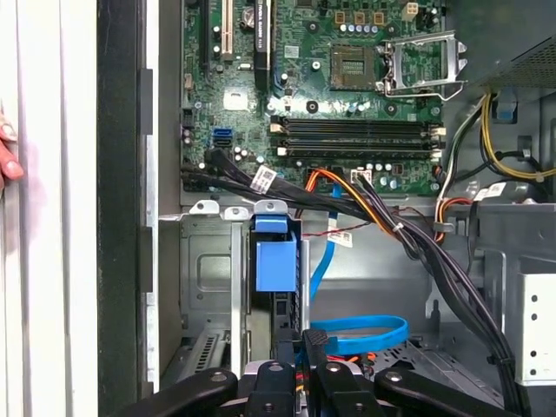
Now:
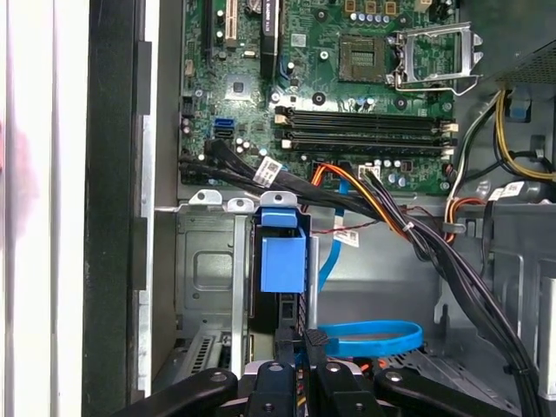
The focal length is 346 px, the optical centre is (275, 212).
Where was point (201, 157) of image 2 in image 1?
[201, 166]
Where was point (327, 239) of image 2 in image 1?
[321, 240]
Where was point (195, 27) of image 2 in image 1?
[193, 42]
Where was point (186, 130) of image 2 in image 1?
[187, 141]
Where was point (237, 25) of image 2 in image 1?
[233, 40]
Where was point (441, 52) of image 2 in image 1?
[428, 59]
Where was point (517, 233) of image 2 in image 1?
[500, 231]
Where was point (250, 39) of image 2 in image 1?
[246, 52]
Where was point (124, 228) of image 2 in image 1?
[132, 237]
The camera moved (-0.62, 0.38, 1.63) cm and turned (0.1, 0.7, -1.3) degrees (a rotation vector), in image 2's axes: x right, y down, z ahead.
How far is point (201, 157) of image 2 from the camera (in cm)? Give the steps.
Same point in image 1: (201, 166)
Lens distortion: small
Without the rotation = (201, 166) rotated by (-0.1, -0.7, 1.3) degrees = (198, 165)
Shift in y = 165 − 157 = 8 px, too small to triangulate
Depth by eye ≈ 28.9 cm
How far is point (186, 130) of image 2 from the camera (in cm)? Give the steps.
Same point in image 1: (187, 141)
Lens distortion: small
Without the rotation = (187, 141) rotated by (-0.1, -0.7, 1.3) degrees = (184, 139)
Shift in y = 139 − 130 = 9 px, too small to triangulate
Depth by eye ≈ 29.2 cm
